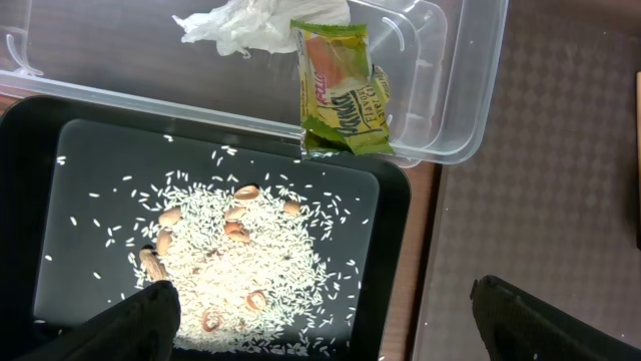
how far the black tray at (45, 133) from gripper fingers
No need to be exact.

It's 24 centimetres.

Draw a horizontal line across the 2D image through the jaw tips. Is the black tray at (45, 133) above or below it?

The black tray at (45, 133) appears above the jaw tips in the 2D image.

